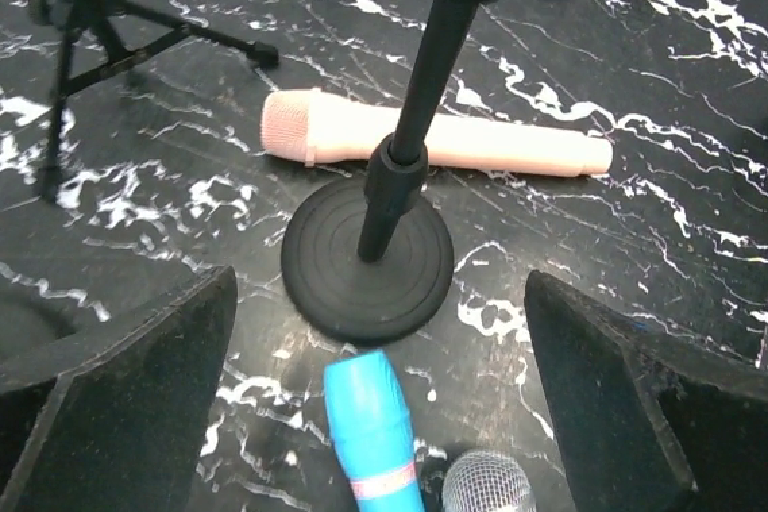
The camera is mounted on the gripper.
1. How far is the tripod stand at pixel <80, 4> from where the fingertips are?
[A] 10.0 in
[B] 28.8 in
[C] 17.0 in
A
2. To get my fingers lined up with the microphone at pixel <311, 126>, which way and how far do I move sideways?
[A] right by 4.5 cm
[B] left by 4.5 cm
B
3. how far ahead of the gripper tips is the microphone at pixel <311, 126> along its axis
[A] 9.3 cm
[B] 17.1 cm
B
